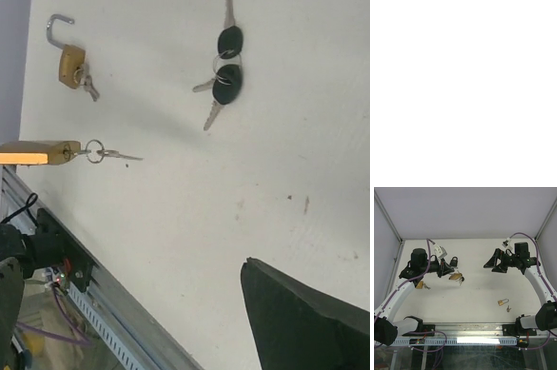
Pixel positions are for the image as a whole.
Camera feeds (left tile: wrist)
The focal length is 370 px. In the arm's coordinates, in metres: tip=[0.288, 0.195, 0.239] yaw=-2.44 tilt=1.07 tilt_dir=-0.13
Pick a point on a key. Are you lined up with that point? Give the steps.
Key: pixel (114, 155)
Where the gripper would land if lowered straight down: (354, 213)
Gap right in the picture ≈ -0.319 m
Gap up in the picture ≈ 0.043 m
Picture right, in the arm's axes = (cos(yaw), sin(yaw)) = (cos(-2.44), sin(-2.44)) = (-0.764, -0.645)
Picture up, in the arm's axes = (-sin(yaw), cos(yaw)) = (0.645, -0.764)
Move = gap right × picture right + gap up × picture up = -0.319 × (-0.764, -0.645) + 0.043 × (0.645, -0.764) = (0.271, 0.173) m
Goal = tip + move = (0.288, 0.195) + (0.271, 0.173) = (0.559, 0.368) m
Length of the move = √(0.271² + 0.173²) = 0.322 m
Lined up (within 0.02 m)? 0.322 ≥ 0.02, so no
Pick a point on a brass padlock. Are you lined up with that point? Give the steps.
Brass padlock: pixel (28, 152)
Where the gripper would land if lowered straight down: (354, 213)
Gap right in the picture ≈ -0.150 m
Gap up in the picture ≈ 0.046 m
Picture right, in the arm's axes = (cos(yaw), sin(yaw)) = (cos(-2.44), sin(-2.44)) = (-0.764, -0.645)
Picture up, in the arm's axes = (-sin(yaw), cos(yaw)) = (0.645, -0.764)
Move = gap right × picture right + gap up × picture up = -0.150 × (-0.764, -0.645) + 0.046 × (0.645, -0.764) = (0.144, 0.062) m
Goal = tip + move = (0.288, 0.195) + (0.144, 0.062) = (0.432, 0.257) m
Length of the move = √(0.144² + 0.062²) = 0.157 m
Lined up (within 0.02 m)? 0.157 ≥ 0.02, so no
